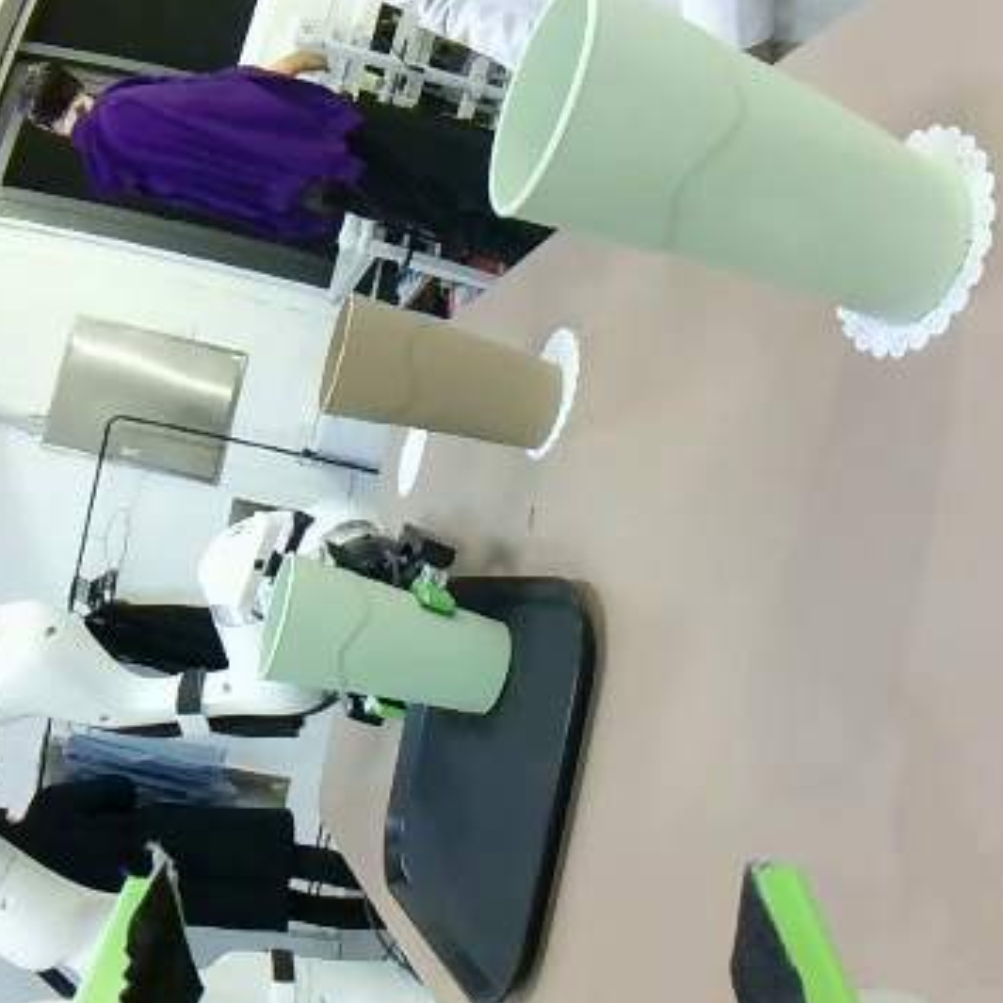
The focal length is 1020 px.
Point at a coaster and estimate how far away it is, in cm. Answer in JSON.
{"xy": [563, 348], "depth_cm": 70.3}
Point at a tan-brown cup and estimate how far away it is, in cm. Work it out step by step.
Location: (436, 377)
Edge pixels: (439, 433), (455, 327)
Size in pixels = √((455 − 439)² + (433 − 327)²) = 107 px
Actual size ≈ 7.3 cm
Distance = focal length × actual size / size in pixels = 1020 × 7.3 / 107 = 69.6 cm
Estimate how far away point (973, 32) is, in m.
0.32
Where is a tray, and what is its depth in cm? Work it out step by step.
Location: (507, 781)
Edge pixels: (447, 969), (525, 578)
Size in pixels = √((525 − 447)² + (969 − 578)²) = 399 px
Actual size ≈ 26.7 cm
Distance = focal length × actual size / size in pixels = 1020 × 26.7 / 399 = 68.3 cm
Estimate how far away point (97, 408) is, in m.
4.30
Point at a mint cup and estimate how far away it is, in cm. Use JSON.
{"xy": [733, 159], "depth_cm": 28.5}
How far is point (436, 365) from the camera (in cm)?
65.9
